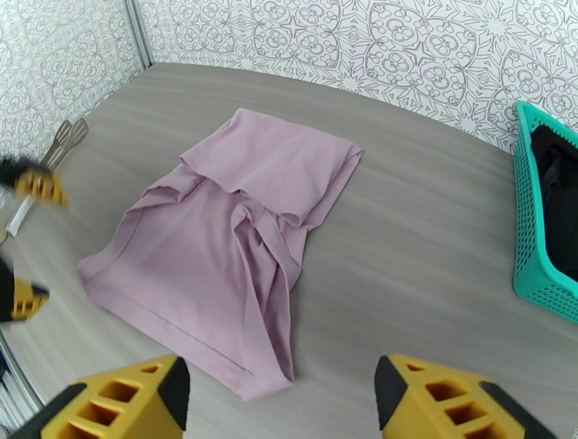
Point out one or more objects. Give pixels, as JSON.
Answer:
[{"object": "teal mesh basket", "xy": [531, 239]}, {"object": "black garment", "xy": [560, 181]}]

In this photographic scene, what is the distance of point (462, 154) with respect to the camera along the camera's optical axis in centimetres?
42.0

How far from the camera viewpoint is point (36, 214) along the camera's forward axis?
0.400 m

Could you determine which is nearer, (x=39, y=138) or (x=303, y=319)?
(x=303, y=319)

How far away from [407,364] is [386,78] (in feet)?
1.752

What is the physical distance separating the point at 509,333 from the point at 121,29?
1012 millimetres

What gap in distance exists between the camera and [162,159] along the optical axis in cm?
44.3

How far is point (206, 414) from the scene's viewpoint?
0.239 m

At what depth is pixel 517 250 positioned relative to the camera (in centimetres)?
30.2

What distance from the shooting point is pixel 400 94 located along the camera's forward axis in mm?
498

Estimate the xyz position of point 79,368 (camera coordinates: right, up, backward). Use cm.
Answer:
(-24.4, -17.0, -25.7)

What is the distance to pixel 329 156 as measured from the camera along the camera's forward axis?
0.416 m

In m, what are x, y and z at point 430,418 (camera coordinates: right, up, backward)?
(0.033, -0.045, -0.052)

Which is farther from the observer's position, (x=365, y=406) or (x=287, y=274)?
(x=287, y=274)

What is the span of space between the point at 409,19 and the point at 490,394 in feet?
1.708

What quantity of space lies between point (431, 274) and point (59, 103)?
0.837 m

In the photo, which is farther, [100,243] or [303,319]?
[100,243]

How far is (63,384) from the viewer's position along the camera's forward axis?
24.2 cm
